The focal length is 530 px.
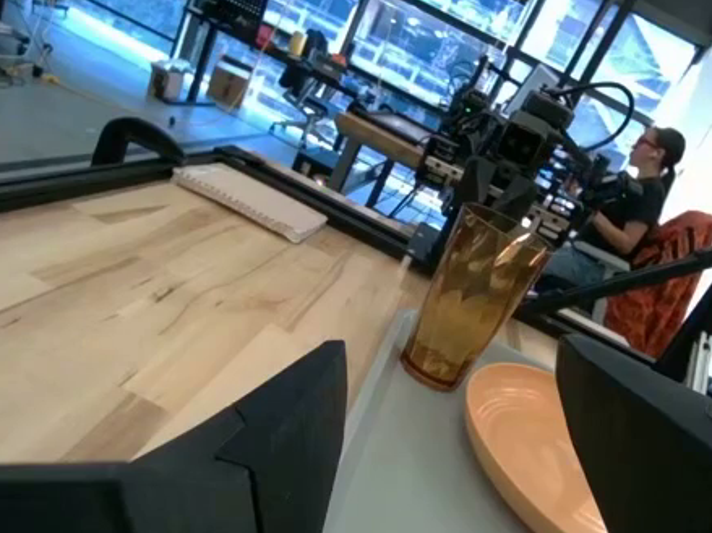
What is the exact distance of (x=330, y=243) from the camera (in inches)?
27.54

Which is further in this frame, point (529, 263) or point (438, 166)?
point (438, 166)

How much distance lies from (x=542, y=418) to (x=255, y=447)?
1.568 feet

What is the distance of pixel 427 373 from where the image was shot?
18.55 inches

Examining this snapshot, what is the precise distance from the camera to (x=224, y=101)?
506.2 cm

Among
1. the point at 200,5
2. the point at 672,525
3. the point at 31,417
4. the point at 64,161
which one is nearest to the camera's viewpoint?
the point at 672,525

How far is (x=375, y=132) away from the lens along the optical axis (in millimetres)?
2029

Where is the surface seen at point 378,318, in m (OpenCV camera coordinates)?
(0.026, 0.055, 0.561)

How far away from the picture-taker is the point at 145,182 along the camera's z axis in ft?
2.05

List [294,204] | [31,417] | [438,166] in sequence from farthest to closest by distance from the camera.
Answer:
[294,204], [438,166], [31,417]

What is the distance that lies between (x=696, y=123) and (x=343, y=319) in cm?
514.3

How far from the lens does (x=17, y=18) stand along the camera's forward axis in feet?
13.53

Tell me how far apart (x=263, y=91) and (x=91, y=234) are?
486.0 centimetres

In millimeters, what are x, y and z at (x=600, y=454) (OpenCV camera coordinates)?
(41, 31, 84)

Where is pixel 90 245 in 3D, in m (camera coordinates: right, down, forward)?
(-0.221, -0.018, 0.459)

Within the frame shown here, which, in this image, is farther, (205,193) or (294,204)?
(294,204)

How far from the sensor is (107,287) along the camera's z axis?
0.41 metres

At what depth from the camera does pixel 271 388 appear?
0.08 meters

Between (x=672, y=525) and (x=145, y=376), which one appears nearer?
(x=672, y=525)

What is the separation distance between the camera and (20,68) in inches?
141.49

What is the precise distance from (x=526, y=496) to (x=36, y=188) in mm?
467

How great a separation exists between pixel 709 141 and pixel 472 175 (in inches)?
196.50

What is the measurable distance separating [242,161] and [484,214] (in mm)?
465
